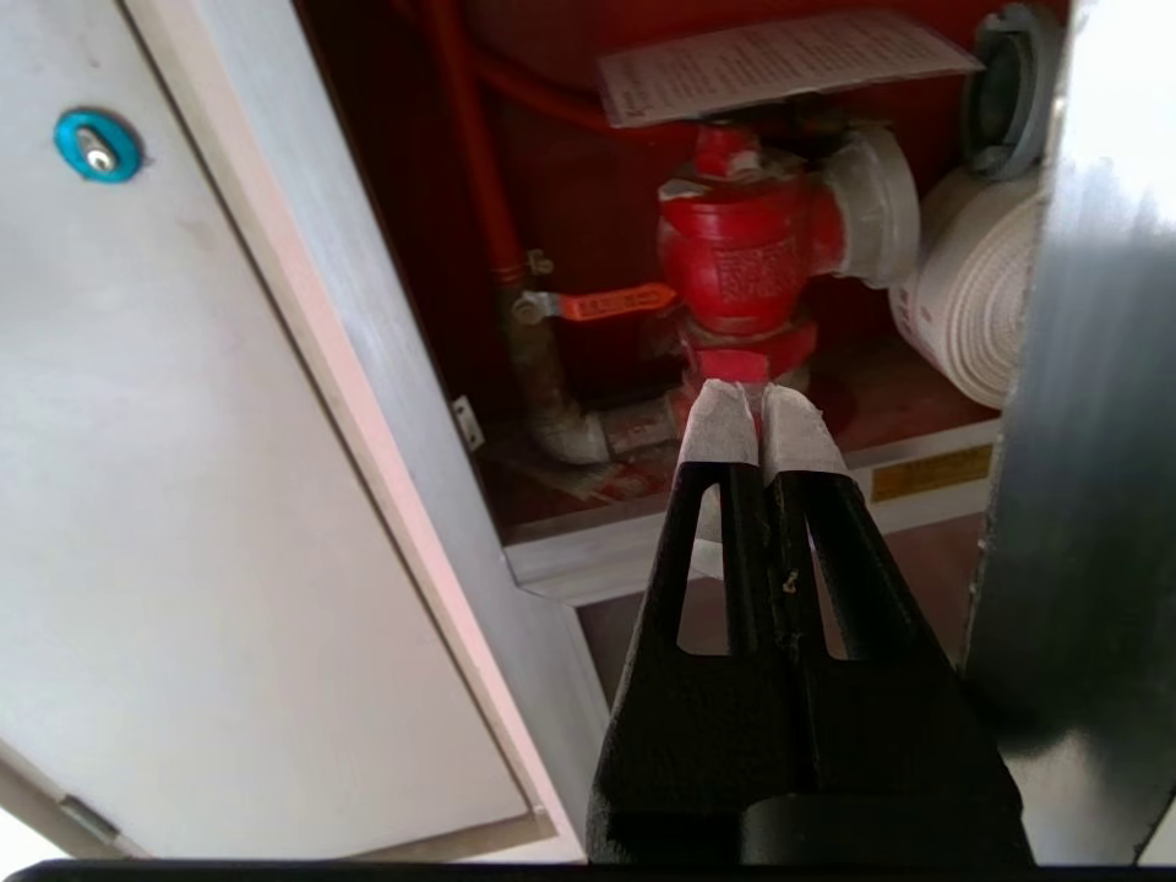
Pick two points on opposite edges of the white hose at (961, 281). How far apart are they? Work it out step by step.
Real size ≈ 13.9 cm
Edge pixels: (946, 375), (978, 178)
Size in pixels = √((978 - 946)² + (375 - 178)²) = 200 px
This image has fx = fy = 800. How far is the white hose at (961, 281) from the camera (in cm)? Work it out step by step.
Depth = focal length · real size / size in pixels = 800 · 13.9 / 200 = 55.6 cm
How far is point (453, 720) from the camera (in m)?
1.019
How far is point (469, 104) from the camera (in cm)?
45.8
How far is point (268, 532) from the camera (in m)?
0.779
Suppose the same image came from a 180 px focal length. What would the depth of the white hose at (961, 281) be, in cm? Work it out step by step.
Depth = focal length · real size / size in pixels = 180 · 13.9 / 200 = 12.5 cm
